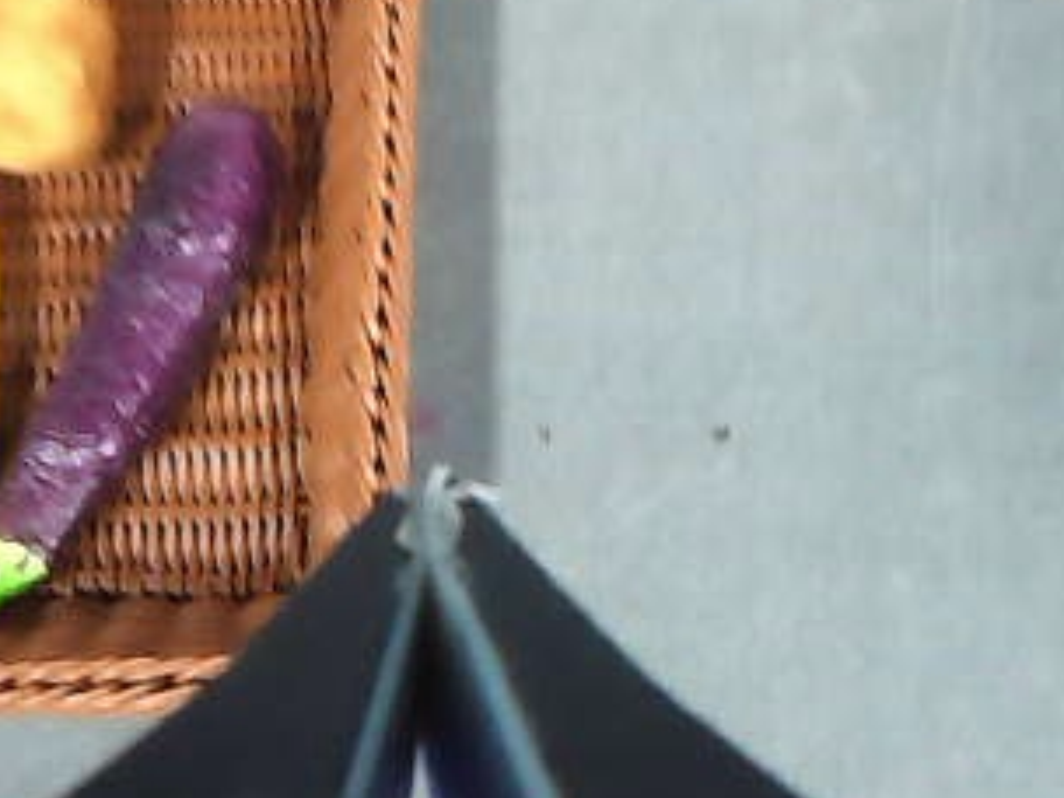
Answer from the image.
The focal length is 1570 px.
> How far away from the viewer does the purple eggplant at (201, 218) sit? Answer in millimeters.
Approximately 451 mm.
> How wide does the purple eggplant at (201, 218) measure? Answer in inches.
Close to 1.3 in.
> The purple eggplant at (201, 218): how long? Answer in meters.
Maybe 0.151 m.
